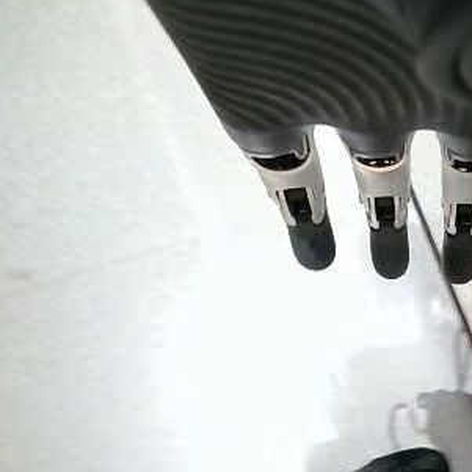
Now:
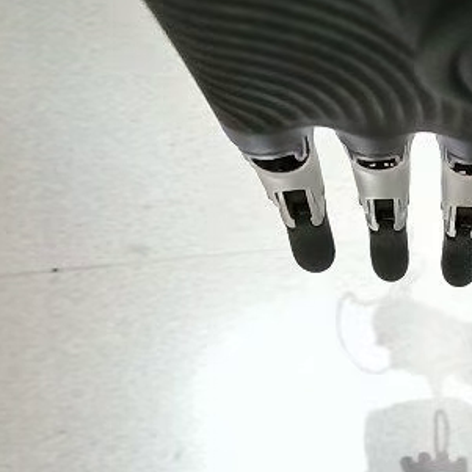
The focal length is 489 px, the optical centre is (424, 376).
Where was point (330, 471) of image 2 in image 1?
[288, 471]
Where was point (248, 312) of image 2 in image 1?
[160, 321]
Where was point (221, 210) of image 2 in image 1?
[102, 211]
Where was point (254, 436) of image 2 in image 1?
[200, 452]
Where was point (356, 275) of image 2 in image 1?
[270, 255]
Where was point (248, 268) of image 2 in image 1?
[149, 272]
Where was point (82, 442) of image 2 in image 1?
out of view
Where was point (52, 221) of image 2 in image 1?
out of view
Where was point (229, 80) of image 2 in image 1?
on the gripper
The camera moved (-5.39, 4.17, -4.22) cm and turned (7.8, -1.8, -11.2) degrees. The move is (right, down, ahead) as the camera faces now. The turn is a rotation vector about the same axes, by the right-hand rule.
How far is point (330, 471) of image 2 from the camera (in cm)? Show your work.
Same point in image 1: (288, 471)
Lens distortion: small
Corrected for the turn = (288, 471) rotated by (-7.8, 1.8, 11.2) degrees = (277, 513)
Parallax in x = 277 - 330 = -53 px
Pixels from centre = 277 - 424 = -147 px
Depth = (focal length * move right - pixels from centre * move ahead) / parallax = (489 * (-5.39) - (-147) * (-4.22)) / (-53) = (-2635.71 - 620.34) / (-53) = -3256.05 / (-53) = 61.4 cm
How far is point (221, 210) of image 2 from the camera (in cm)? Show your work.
Same point in image 1: (102, 211)
Lens distortion: small
Corrected for the turn = (102, 211) rotated by (-7.8, 1.8, 11.2) degrees = (166, 231)
Parallax in x = 166 - 221 = -55 px
Pixels from centre = 166 - 424 = -258 px
Depth = (focal length * move right - pixels from centre * move ahead) / parallax = (489 * (-5.39) - (-258) * (-4.22)) / (-55) = (-2635.71 - 1088.76) / (-55) = -3724.47 / (-55) = 67.7 cm
